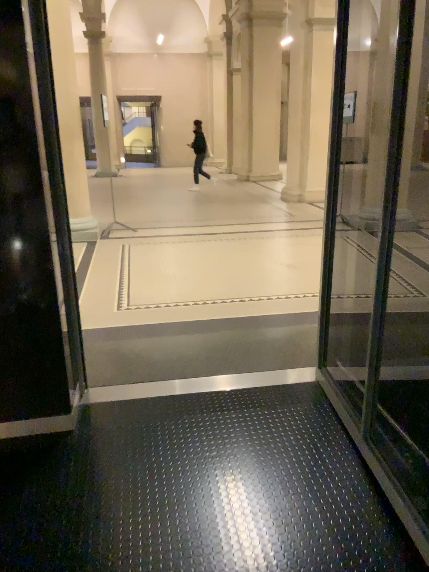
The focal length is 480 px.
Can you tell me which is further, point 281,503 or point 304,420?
point 304,420

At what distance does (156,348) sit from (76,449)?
107 cm

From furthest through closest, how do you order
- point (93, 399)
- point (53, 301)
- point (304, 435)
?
point (93, 399) > point (304, 435) > point (53, 301)

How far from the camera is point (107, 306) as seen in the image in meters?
3.91

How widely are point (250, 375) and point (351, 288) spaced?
5.94ft

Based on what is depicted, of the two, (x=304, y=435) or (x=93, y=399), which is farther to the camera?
(x=93, y=399)

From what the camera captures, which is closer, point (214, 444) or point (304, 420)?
point (214, 444)

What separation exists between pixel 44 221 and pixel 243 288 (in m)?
2.49

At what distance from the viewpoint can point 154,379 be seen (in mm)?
2764

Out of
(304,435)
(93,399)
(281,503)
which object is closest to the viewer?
(281,503)

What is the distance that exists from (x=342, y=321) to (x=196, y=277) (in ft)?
5.30

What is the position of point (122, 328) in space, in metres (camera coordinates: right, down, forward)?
(-0.66, 0.36, 3.49)

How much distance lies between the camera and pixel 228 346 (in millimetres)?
3197

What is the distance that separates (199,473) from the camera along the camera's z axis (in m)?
2.03

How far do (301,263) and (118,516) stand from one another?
138 inches

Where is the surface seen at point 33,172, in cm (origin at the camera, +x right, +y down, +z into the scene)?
(-76, -45, 202)

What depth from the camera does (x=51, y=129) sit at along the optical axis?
226 cm

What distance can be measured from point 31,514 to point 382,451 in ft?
4.73

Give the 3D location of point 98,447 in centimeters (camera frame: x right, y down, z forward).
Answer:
(-53, 77, 219)

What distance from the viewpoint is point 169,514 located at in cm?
184

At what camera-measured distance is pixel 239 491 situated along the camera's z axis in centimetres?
194

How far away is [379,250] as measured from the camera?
1.84 m

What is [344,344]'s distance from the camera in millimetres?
3041
